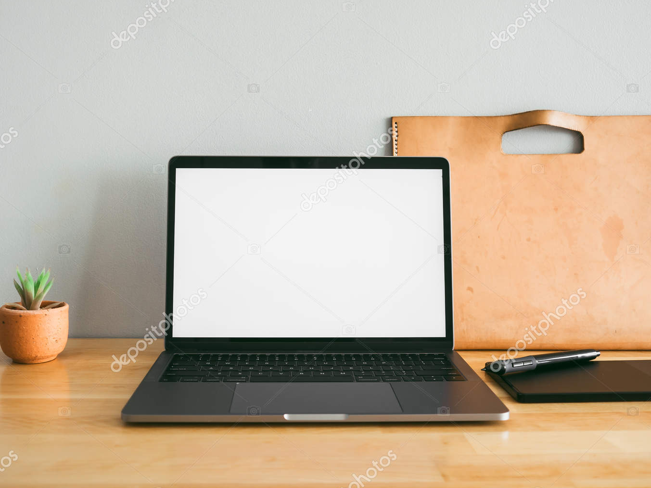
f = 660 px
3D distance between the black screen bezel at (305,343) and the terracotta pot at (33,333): 28.0 centimetres
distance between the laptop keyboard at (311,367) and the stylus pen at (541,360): 23.0 centimetres
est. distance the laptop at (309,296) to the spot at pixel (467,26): 36.7 centimetres
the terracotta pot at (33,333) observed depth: 68.1 centimetres
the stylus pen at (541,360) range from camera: 66.3 centimetres
